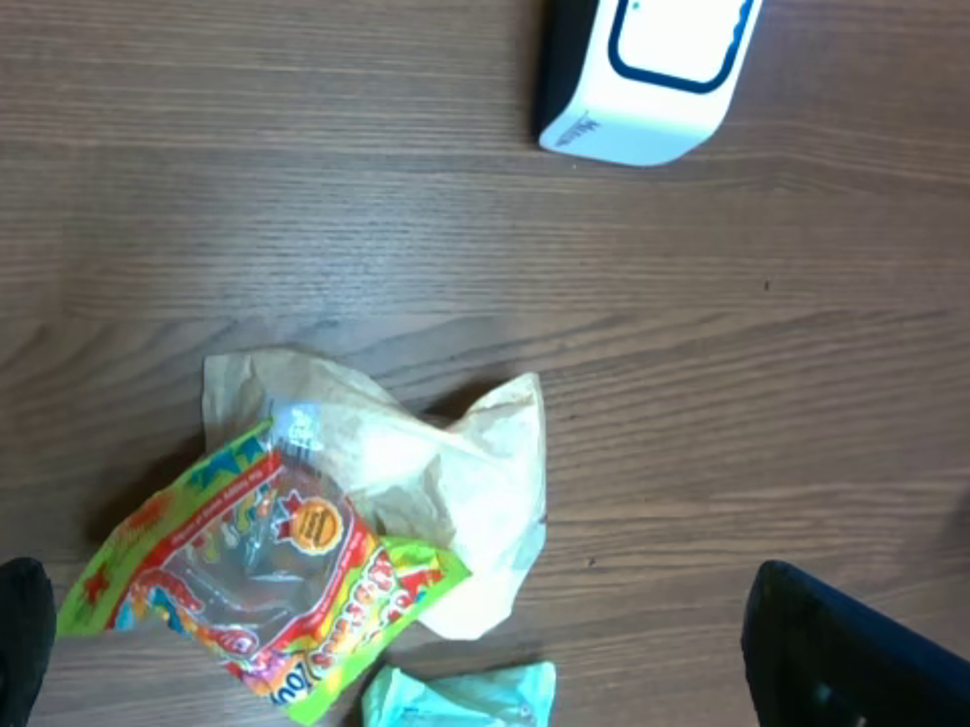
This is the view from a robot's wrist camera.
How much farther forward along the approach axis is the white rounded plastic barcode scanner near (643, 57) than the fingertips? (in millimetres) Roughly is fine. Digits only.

293

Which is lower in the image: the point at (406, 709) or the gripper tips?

the point at (406, 709)

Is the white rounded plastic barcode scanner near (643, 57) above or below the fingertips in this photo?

above

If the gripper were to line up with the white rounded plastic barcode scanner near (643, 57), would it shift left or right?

right

